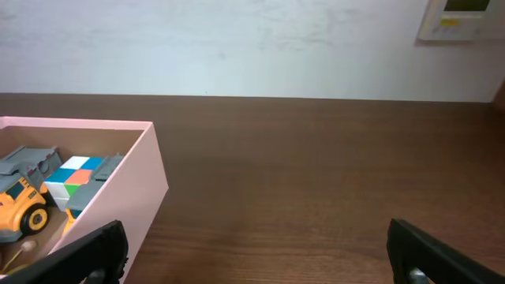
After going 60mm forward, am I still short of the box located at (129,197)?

Yes

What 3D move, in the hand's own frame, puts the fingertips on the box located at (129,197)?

Left: 119mm; down: 83mm; forward: 131mm

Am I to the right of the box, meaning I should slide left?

Yes

